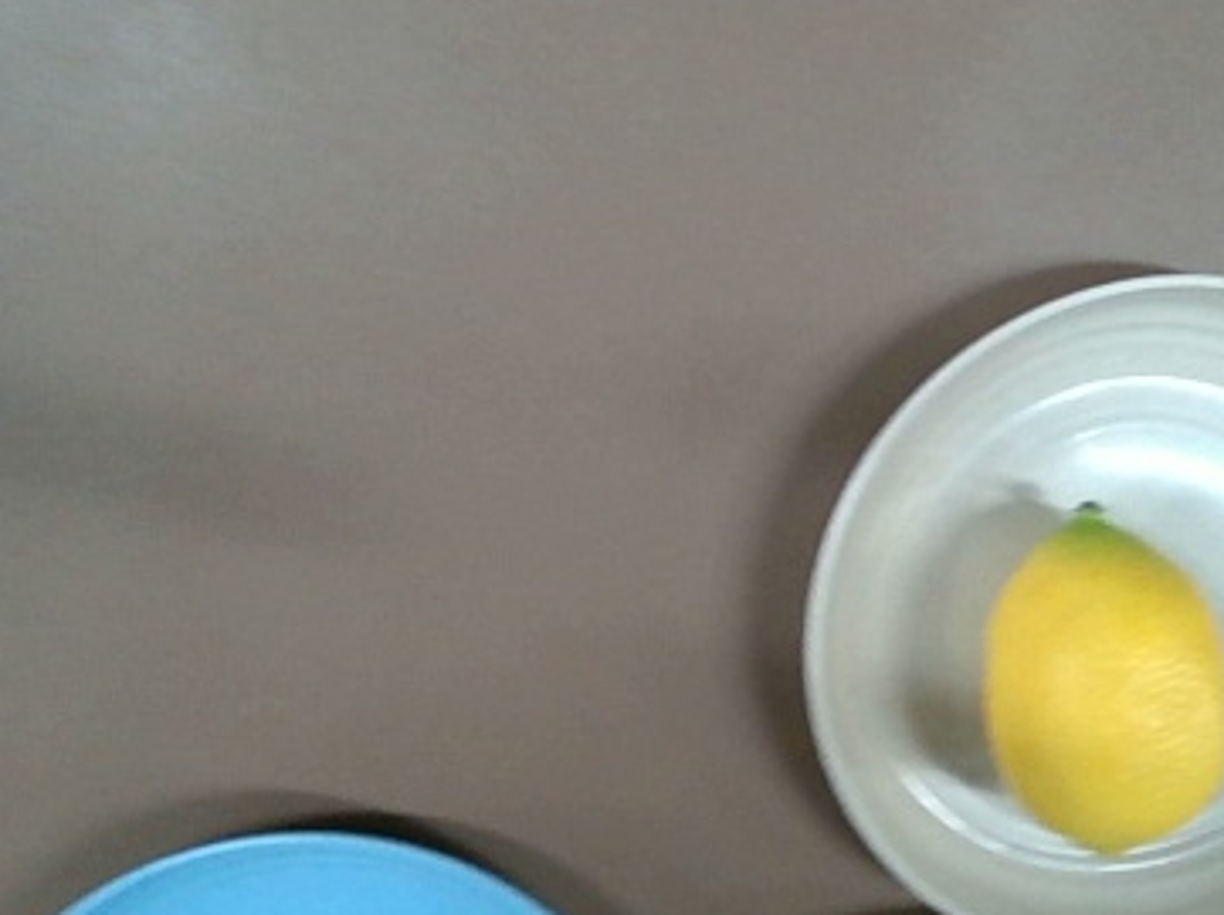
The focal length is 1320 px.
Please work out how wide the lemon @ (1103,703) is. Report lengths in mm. about 75 mm
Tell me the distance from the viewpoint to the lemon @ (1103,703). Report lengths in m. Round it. about 0.33 m
